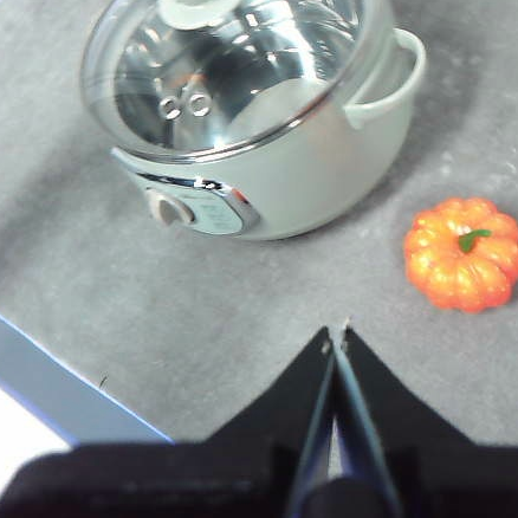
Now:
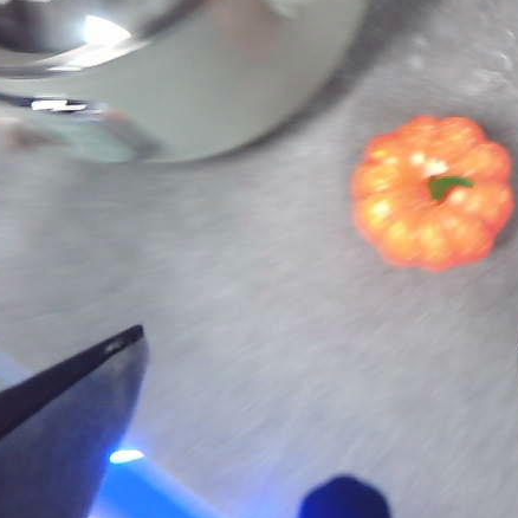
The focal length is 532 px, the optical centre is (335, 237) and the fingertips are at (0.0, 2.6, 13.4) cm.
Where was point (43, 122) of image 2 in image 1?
[180, 199]
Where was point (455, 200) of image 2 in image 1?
[479, 249]
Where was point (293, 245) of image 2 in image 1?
[355, 301]
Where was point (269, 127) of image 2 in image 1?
[338, 211]
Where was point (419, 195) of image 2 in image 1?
[452, 249]
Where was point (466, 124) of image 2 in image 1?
[484, 202]
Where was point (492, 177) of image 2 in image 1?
[505, 236]
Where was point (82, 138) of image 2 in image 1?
[206, 212]
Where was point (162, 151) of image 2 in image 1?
[262, 226]
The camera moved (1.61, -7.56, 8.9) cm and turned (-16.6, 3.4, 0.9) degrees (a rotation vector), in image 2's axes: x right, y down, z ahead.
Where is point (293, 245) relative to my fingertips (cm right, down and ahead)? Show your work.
Same point in image 1: (355, 301)
Lens distortion: small
Corrected for the turn = (355, 301) rotated by (16.6, -3.4, -0.9) degrees = (323, 146)
Disparity in y = 146 - 245 = -99 px
Pixels from centre = 146 - 237 = -91 px
Depth = (focal length × move down - pixels from centre × move ahead) / disparity = (532 × (-7.56) - (-91) × 8.9) / (-99) = (-4021.92 - (-809.9)) / (-99) = -3212.02 / (-99) = 32.4 cm
Right of the camera = (x - centre x) × depth / focal length = (293 - 335) × 32.4 / 532 = -2.6 cm
Down from the camera = (y - centre y) × depth / focal length = (245 - 237) × 32.4 / 532 = 0.5 cm
Offset = (right, down, depth) - fingertips = (-2.6, 0.5, 32.4) - (0.0, 2.6, 13.4) = (-2.6, -2.1, 19.0) cm
Between the fingers? no
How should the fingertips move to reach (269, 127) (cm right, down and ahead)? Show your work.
Same point in image 1: (338, 211)
Lens distortion: small
Corrected for the turn = (338, 211) rotated by (16.6, -3.4, -0.9) degrees = (304, 50)
Disparity in y = 50 - 127 = -77 px
Pixels from centre = 50 - 237 = -187 px
Depth = (focal length × move down - pixels from centre × move ahead) / disparity = (532 × (-7.56) - (-187) × 8.9) / (-77) = (-4021.92 - (-1664.3)) / (-77) = -2357.62 / (-77) = 30.6 cm
Right of the camera = (x - centre x) × depth / focal length = (269 - 335) × 30.6 / 532 = -3.8 cm
Down from the camera = (y - centre y) × depth / focal length = (127 - 237) × 30.6 / 532 = -6.3 cm
Offset = (right, down, depth) - fingertips = (-3.8, -6.3, 30.6) - (0.0, 2.6, 13.4) = (-3.8, -8.9, 17.2) cm
Between the fingers? no
